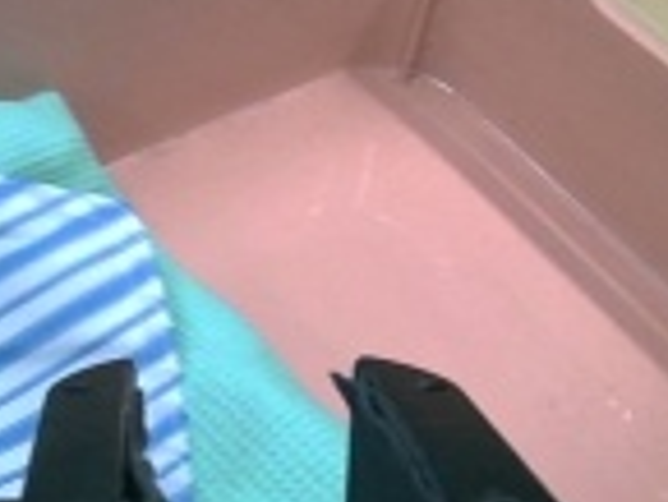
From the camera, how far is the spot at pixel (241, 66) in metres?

0.287 metres

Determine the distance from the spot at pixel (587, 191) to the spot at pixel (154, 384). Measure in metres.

0.143 metres

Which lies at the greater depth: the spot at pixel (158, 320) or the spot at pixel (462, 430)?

the spot at pixel (158, 320)

